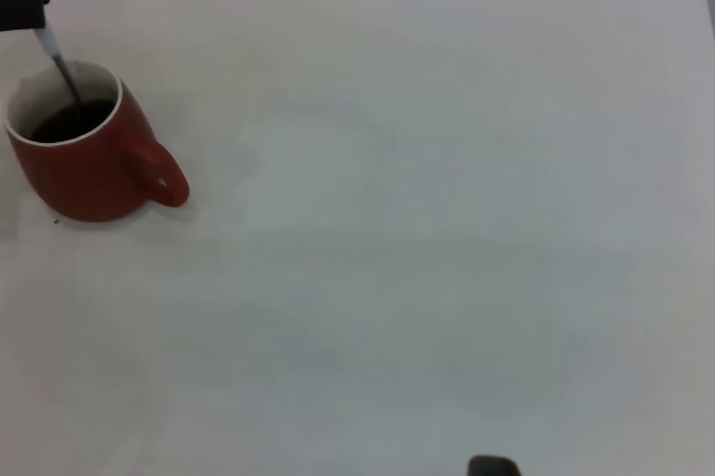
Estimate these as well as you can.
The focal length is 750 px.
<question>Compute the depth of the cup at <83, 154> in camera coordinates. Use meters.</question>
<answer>0.511 meters</answer>
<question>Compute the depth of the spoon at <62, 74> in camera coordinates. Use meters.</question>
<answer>0.550 meters</answer>
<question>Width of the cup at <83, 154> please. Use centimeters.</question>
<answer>9.6 centimeters</answer>
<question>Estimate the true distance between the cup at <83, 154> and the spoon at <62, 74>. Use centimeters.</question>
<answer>8.2 centimeters</answer>
